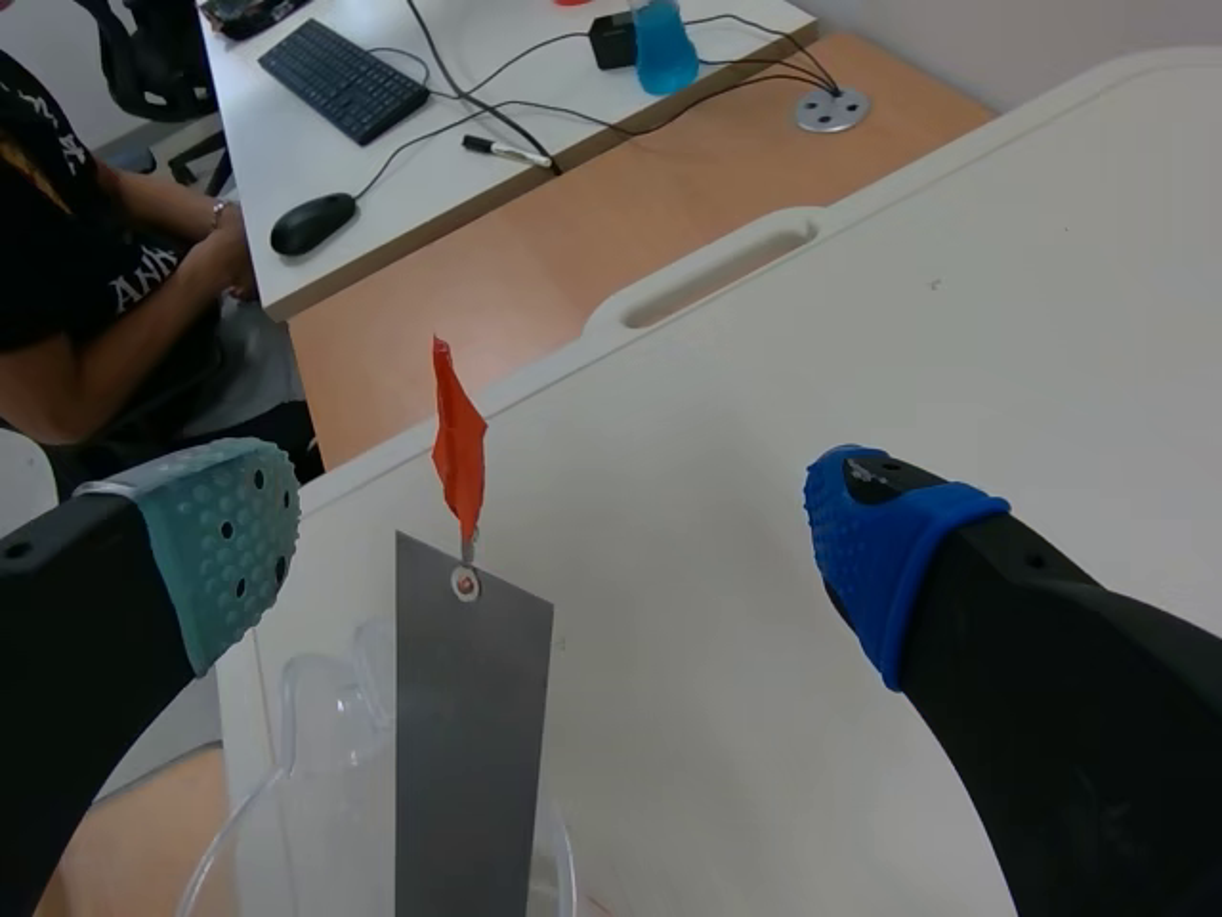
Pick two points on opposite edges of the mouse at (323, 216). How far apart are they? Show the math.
Physical span: about 10.6 cm
Endpoints: (272, 247), (353, 198)
Span in pixels = sqrt((353 - 272)^2 + (247 - 198)^2) = 95 px
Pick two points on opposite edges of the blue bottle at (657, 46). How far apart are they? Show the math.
Physical span: about 5.8 cm
Endpoints: (639, 48), (692, 45)
Span in pixels = sqrt((692 - 639)^2 + (48 - 45)^2) = 53 px
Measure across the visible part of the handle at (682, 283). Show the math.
Physical span: about 13.2 cm
Endpoints: (583, 335), (825, 209)
Span in pixels = sqrt((825 - 583)^2 + (335 - 209)^2) = 273 px
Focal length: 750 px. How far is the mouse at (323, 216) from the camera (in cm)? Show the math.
Depth = focal length * physical span / span in pixels = 750 * 10.6 / 95 = 83.7 cm
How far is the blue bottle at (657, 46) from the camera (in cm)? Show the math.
Depth = focal length * physical span / span in pixels = 750 * 5.8 / 53 = 82.1 cm
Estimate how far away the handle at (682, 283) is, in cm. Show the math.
Depth = focal length * physical span / span in pixels = 750 * 13.2 / 273 = 36.3 cm
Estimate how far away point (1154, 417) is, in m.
0.262
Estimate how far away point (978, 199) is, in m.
0.339
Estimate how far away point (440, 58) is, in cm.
100.5
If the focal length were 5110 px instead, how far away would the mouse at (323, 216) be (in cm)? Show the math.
Depth = focal length * physical span / span in pixels = 5110 * 10.6 / 95 = 570.2 cm
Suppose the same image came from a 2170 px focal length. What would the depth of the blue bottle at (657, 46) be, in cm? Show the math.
Depth = focal length * physical span / span in pixels = 2170 * 5.8 / 53 = 237.5 cm
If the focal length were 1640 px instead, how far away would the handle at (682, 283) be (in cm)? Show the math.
Depth = focal length * physical span / span in pixels = 1640 * 13.2 / 273 = 79.3 cm
